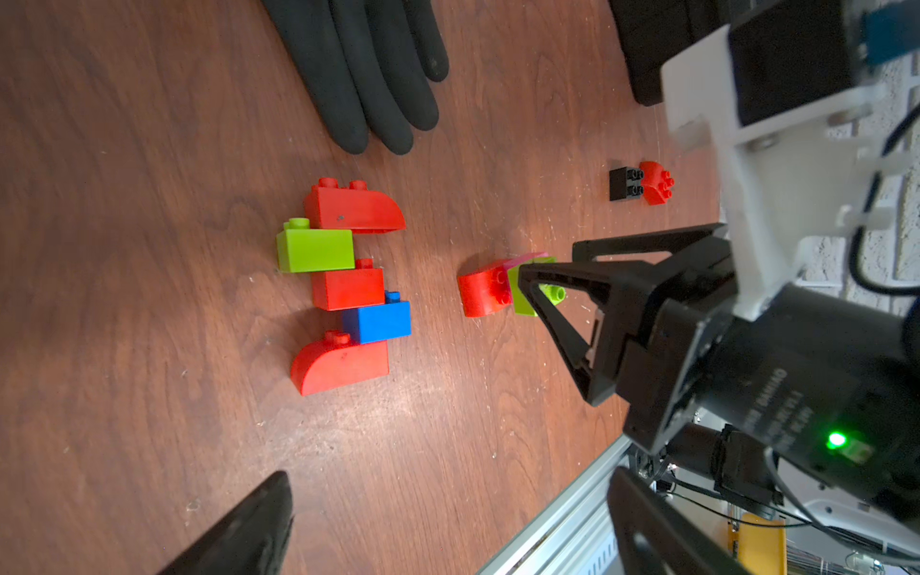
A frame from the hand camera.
[request] Of the black brick seen at <624, 183> and the black glove seen at <368, 75>, how many sit further left in the photo than the black glove seen at <368, 75>: none or one?
1) one 2) none
[reply] 2
[request] Suppose a hand passes sideways just in front of the lens, blocking the black glove seen at <368, 75> earlier than the black brick seen at <624, 183>. From which side, right or left, did it enter?
1) right 2) left
[reply] 2
